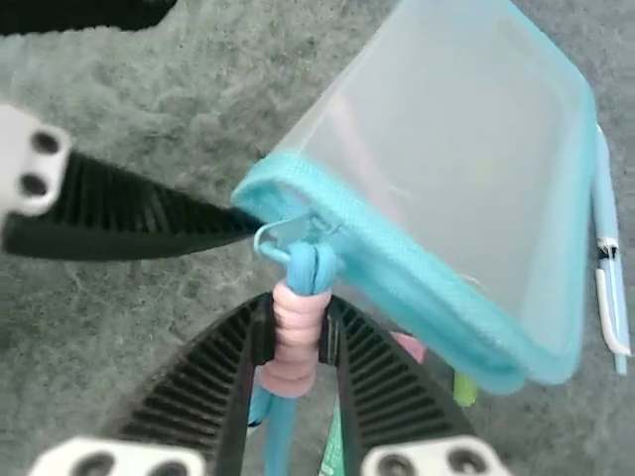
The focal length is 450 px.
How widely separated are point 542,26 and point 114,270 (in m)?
0.299

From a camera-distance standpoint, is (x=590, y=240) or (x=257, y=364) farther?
(x=590, y=240)

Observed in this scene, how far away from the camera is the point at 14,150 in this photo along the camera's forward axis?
94 mm

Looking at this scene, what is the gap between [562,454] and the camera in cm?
24.8

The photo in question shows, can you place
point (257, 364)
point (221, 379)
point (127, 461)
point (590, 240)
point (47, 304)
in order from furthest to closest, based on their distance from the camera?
point (590, 240), point (47, 304), point (257, 364), point (221, 379), point (127, 461)

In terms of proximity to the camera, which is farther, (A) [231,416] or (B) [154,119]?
(B) [154,119]

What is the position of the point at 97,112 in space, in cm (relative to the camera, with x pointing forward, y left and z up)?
(23.8, 12.1, 6.7)

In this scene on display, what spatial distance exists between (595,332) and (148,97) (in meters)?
0.284

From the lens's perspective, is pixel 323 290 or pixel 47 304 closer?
pixel 323 290

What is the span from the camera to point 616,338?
25.5cm

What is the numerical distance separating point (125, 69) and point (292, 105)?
9.1cm

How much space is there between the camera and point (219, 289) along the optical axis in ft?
0.770

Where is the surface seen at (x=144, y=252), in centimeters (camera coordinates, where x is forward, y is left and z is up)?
(12.3, 5.0, -0.4)

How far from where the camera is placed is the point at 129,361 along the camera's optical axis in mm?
225

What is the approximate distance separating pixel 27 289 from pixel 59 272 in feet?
0.055

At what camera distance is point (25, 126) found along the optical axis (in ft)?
0.314

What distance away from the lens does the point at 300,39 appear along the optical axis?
25.9 cm

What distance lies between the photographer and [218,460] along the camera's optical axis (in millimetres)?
78

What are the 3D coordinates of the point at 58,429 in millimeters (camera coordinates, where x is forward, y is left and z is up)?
(217, 130, -93)

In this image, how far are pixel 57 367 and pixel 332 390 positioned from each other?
5.42 inches

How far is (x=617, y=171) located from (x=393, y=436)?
273 mm

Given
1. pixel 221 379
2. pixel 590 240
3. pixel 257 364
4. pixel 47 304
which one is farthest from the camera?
pixel 590 240

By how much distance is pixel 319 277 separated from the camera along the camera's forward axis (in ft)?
0.420
